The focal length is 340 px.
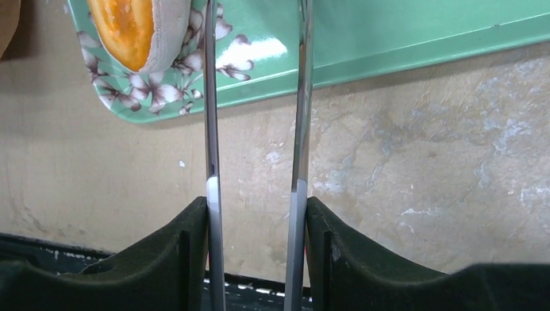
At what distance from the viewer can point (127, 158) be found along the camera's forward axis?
300 mm

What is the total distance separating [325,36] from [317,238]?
0.470ft

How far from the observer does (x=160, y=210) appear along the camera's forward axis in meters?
0.301

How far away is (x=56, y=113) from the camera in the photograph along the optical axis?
32.0cm

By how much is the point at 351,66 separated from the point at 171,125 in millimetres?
147

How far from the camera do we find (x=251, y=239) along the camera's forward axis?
0.273 metres

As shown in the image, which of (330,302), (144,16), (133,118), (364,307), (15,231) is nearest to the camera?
(364,307)

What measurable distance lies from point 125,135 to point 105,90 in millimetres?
42

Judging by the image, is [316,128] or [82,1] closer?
[316,128]

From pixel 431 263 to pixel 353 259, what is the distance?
0.570ft

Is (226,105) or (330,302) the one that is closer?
(330,302)

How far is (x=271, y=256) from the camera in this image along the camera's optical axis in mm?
271

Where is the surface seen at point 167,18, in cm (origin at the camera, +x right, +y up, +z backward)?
(-6.6, 8.4, -20.9)

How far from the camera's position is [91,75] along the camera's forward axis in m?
0.266

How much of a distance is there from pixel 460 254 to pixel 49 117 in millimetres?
368

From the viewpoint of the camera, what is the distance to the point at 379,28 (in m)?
0.200

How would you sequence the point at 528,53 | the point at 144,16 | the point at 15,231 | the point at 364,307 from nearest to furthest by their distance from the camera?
1. the point at 364,307
2. the point at 528,53
3. the point at 144,16
4. the point at 15,231

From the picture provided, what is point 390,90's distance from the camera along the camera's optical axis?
0.209 metres

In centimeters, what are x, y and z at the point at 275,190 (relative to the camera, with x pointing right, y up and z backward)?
(0.0, -2.6, -25.5)

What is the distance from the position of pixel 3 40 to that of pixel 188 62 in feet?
0.580

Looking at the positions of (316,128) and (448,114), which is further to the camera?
(316,128)

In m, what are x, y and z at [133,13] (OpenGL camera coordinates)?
(-0.085, 0.086, -0.205)

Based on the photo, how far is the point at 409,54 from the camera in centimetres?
19.7
